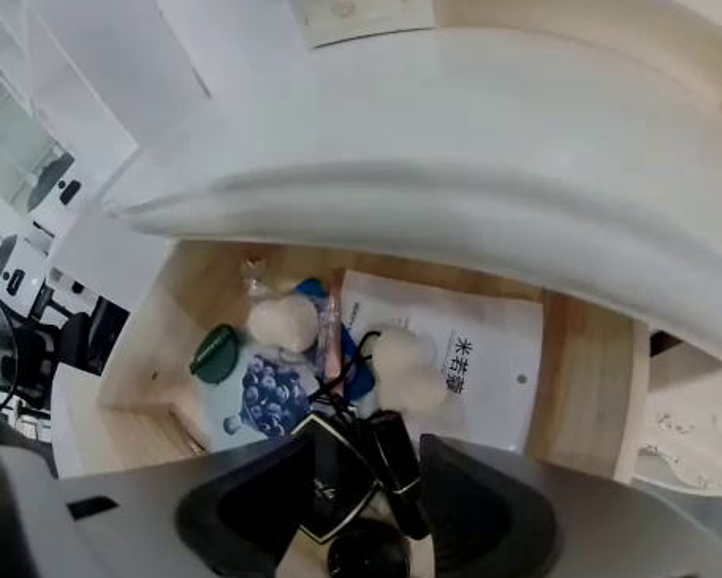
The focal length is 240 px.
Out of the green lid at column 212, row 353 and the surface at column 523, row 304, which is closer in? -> surface at column 523, row 304
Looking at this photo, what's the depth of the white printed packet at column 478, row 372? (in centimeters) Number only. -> 13.9
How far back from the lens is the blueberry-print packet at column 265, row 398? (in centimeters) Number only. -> 15.7
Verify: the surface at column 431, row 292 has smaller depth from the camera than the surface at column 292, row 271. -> yep
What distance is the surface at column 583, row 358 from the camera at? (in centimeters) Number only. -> 12.7
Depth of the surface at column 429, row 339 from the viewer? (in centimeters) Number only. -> 15.4
